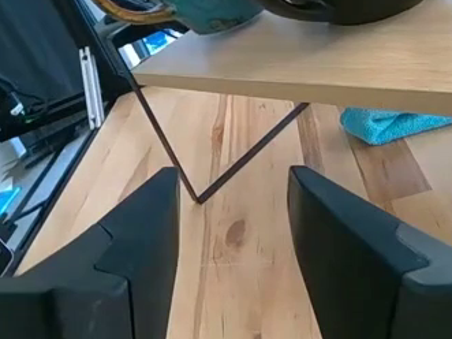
how to center the jaws on the handle at 163,14? left or right, up or down, how much
In meters, please.
0.037 m left / 0.005 m up
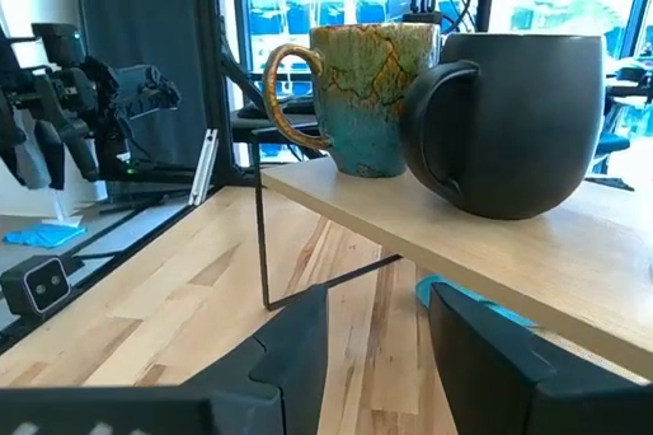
how to center the jaws on the handle at 318,141? left or right, up or down, how much
In meters, please.
0.033 m left / 0.005 m up
